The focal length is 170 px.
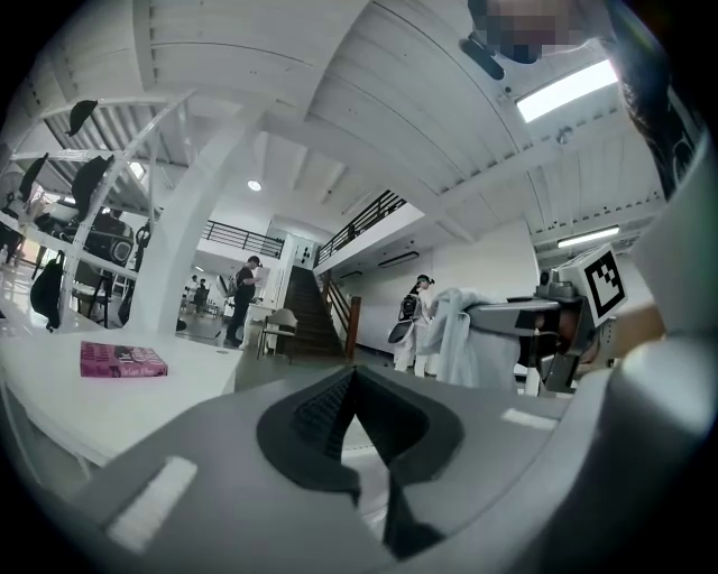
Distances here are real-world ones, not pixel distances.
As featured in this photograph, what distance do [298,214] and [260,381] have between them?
21.282 feet

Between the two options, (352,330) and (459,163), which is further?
(352,330)

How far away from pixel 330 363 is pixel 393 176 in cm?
294.6

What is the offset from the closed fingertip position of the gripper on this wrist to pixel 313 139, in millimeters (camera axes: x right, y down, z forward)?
(-427, -1483, 1233)

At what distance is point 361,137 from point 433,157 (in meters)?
0.849

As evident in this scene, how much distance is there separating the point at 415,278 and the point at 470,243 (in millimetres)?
1436

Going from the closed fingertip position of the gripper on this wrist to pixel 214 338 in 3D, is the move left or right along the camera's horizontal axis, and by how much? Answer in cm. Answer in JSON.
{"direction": "left", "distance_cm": 260.1}

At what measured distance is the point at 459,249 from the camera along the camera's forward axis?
9.994ft

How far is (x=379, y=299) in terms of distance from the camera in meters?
4.722

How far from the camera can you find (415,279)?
3.846 metres

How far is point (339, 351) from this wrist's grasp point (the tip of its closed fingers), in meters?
3.578

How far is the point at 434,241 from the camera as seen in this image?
11.077 ft

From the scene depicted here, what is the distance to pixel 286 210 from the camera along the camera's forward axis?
623.4cm

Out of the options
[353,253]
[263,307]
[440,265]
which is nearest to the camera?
[263,307]

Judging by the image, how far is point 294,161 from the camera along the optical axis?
15.995 ft

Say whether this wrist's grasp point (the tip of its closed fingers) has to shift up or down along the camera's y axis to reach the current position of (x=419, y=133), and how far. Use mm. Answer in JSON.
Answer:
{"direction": "up", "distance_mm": 1614}

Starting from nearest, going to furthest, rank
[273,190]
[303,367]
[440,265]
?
[303,367]
[440,265]
[273,190]

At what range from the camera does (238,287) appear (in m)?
2.494

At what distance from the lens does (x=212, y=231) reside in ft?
15.395

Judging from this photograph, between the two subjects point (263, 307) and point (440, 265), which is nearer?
point (263, 307)

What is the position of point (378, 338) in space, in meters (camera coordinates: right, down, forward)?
(0.617, 1.484, 4.474)

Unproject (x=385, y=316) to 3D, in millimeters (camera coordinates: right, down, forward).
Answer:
(781, 877, 4418)

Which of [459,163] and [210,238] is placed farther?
[210,238]

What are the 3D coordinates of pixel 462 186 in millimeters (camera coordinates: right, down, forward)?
(1403, -1283, 1828)

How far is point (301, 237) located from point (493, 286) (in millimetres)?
6656

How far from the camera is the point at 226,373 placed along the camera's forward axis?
0.463 meters

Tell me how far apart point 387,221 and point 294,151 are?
429.3cm
